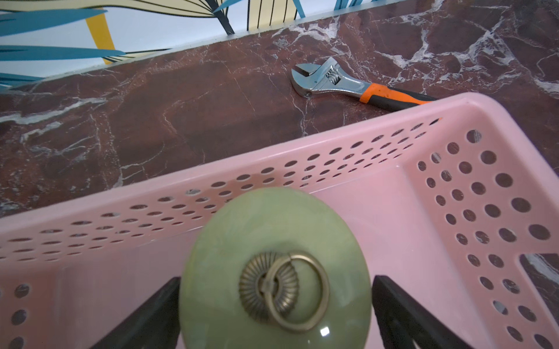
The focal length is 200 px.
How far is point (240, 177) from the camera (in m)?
0.12
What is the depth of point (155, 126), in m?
0.20
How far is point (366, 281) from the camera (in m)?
0.08
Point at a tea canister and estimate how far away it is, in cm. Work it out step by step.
Location: (272, 239)
Edge pixels: (185, 268), (367, 268)
Span in the image = 367 - 185 = 182 px
Real span ≈ 7.6 cm
Distance from the camera = focal length × real span / span in the image = 200 × 7.6 / 182 = 8.4 cm
